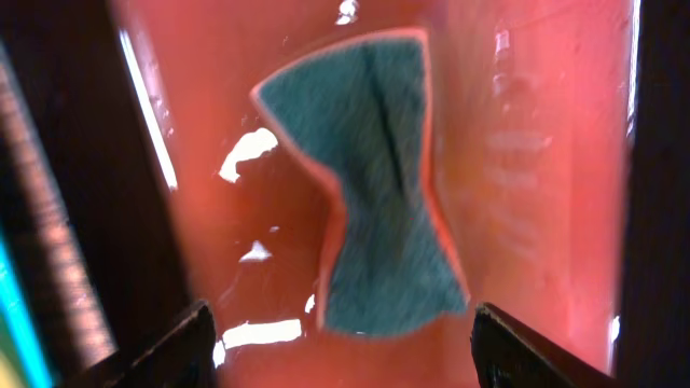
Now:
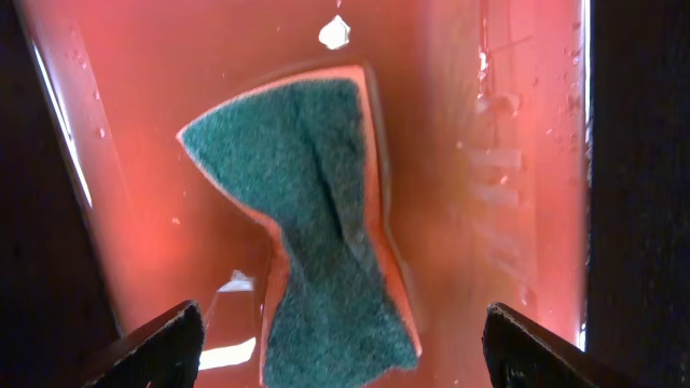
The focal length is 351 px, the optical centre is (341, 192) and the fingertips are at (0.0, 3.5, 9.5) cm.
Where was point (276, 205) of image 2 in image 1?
[343, 157]
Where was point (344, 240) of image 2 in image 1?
[404, 191]
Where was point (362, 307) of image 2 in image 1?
[419, 254]
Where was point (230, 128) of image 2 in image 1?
[306, 83]
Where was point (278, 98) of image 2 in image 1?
[351, 54]
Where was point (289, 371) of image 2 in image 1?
[351, 311]
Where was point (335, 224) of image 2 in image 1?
[397, 176]
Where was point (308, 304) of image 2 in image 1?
[372, 248]
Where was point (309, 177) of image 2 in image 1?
[376, 129]
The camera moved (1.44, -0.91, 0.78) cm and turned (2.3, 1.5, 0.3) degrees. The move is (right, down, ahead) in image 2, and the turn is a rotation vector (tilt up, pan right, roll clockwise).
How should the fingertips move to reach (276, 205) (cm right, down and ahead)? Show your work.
In image 1: (343, 157)
Lens distortion: small
Without the rotation = (343, 157) rotated by (-2.3, -1.5, -0.3) degrees = (334, 171)
Disparity in x = 334 - 276 = 58 px
Pixels from centre = 334 - 341 = -7 px
Depth = (focal length * move right - pixels from centre * move ahead) / disparity = (351 * 1.44 - (-7) * 0.78) / 58 = (505.44 - (-5.46)) / 58 = 510.9 / 58 = 8.8 cm
Right of the camera = (x - centre x) * depth / focal length = (276 - 341) * 8.8 / 351 = -1.6 cm
Down from the camera = (y - centre y) * depth / focal length = (205 - 192) * 8.8 / 351 = 0.3 cm
From the fingertips = (right, down, depth) - fingertips = (-1.6, 0.3, 8.8) - (0.0, 3.5, 9.5) = (-1.6, -3.2, -0.7) cm
Between the fingers? no
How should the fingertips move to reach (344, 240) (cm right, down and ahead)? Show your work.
In image 1: (404, 191)
Lens distortion: small
Without the rotation = (404, 191) rotated by (-2.3, -1.5, -0.3) degrees = (395, 205)
Disparity in x = 395 - 344 = 51 px
Pixels from centre = 395 - 341 = 54 px
Depth = (focal length * move right - pixels from centre * move ahead) / disparity = (351 * 1.44 - 54 * 0.78) / 51 = (505.44 - 42.12) / 51 = 463.32 / 51 = 9.1 cm
Right of the camera = (x - centre x) * depth / focal length = (344 - 341) * 9.1 / 351 = 0.1 cm
Down from the camera = (y - centre y) * depth / focal length = (240 - 192) * 9.1 / 351 = 1.2 cm
From the fingertips = (right, down, depth) - fingertips = (0.1, 1.2, 9.1) - (0.0, 3.5, 9.5) = (0.1, -2.3, -0.4) cm
Between the fingers? no
